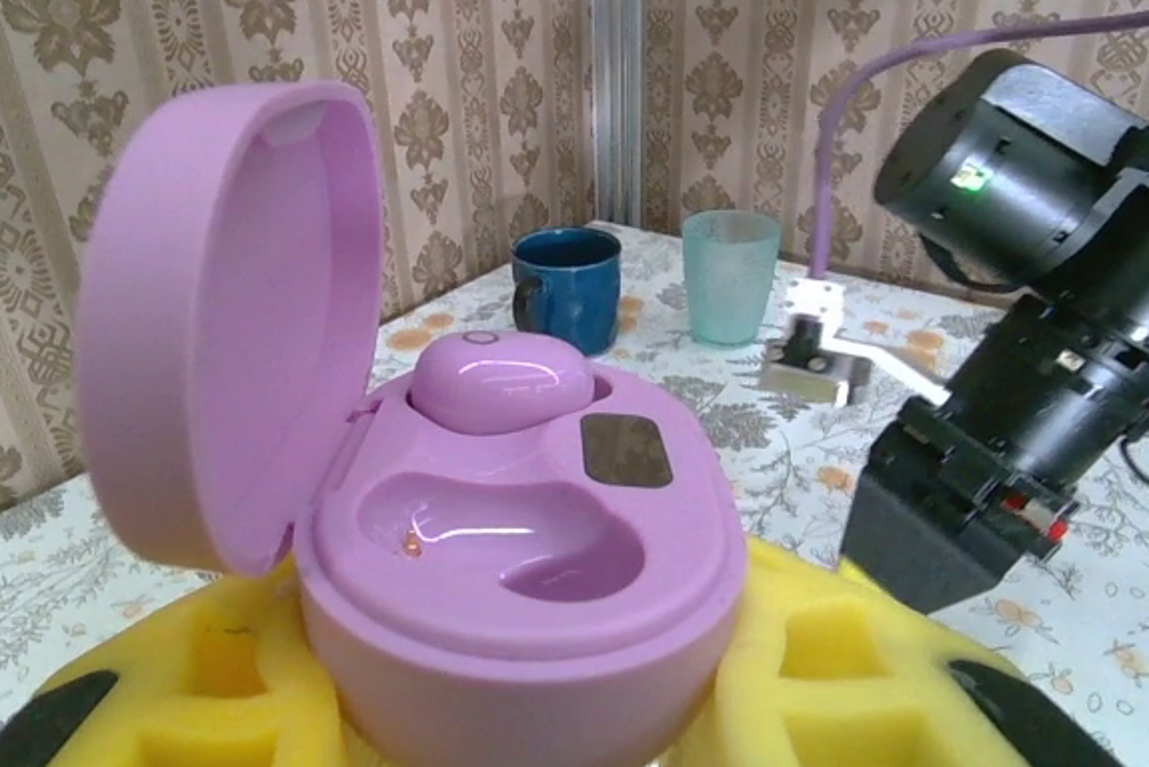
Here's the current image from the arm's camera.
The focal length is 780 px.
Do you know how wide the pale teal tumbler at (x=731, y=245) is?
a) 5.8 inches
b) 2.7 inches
b
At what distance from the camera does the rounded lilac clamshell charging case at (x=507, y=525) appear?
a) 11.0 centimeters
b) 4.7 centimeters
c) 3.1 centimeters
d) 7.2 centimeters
d
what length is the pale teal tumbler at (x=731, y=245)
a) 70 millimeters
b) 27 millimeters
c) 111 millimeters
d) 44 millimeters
c
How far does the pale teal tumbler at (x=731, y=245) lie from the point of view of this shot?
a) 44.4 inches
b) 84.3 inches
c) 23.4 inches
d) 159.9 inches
c
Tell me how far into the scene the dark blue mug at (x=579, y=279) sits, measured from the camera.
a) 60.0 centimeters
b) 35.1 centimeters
a
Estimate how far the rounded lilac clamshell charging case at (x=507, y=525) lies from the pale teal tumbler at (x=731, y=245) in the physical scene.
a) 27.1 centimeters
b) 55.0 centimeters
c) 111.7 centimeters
b
